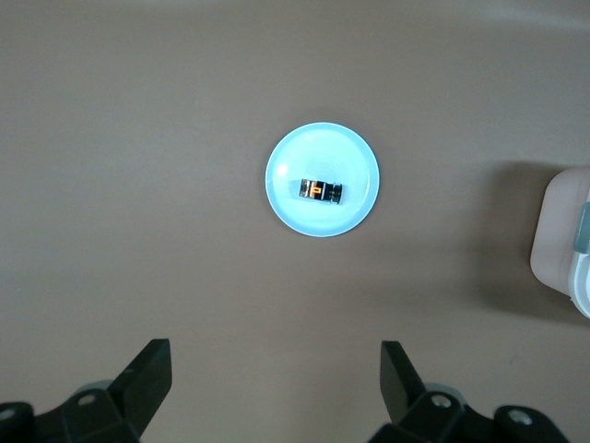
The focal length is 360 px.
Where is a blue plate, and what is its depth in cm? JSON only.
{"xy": [328, 152], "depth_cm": 59.1}
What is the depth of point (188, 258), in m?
0.62
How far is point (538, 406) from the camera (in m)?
0.62
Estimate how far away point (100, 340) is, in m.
0.64
